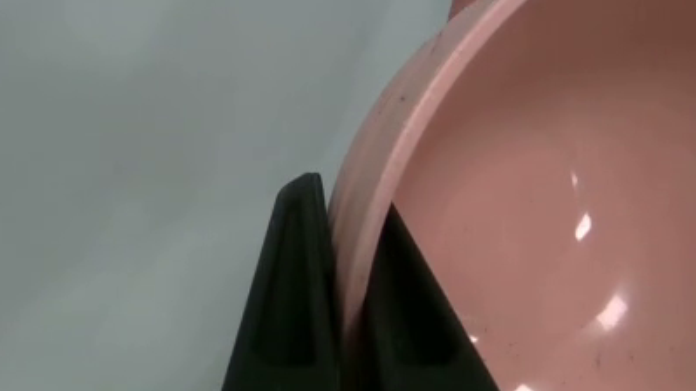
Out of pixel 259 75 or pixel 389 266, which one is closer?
pixel 389 266

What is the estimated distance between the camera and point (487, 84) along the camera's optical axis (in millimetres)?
139

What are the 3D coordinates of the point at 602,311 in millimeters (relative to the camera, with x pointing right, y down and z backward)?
(77, 36, -180)

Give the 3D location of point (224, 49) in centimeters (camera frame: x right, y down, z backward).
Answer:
(-5.2, -6.0, -23.7)

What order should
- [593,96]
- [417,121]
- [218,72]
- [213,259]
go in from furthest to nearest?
[213,259], [218,72], [593,96], [417,121]

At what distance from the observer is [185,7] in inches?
8.22

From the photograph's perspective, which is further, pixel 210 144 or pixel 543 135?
pixel 210 144

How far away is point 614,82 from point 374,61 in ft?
0.624

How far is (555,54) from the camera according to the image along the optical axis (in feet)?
0.466

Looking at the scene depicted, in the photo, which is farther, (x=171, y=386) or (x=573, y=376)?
(x=171, y=386)

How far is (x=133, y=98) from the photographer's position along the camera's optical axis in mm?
215

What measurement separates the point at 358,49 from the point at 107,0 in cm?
15.5

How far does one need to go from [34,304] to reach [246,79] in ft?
0.458

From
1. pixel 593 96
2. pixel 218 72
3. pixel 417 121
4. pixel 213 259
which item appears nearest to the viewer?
pixel 417 121

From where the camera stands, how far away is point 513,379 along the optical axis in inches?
6.64

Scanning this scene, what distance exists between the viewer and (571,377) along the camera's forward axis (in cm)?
17.5

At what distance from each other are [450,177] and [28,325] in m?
0.209

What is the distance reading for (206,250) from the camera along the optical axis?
32.3 centimetres

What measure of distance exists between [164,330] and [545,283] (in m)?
0.252

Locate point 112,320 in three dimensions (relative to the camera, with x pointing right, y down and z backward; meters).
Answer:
(-0.128, 0.068, -0.296)

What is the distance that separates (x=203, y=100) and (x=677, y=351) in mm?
196

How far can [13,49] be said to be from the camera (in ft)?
0.549

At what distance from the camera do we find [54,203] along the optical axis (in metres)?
0.216
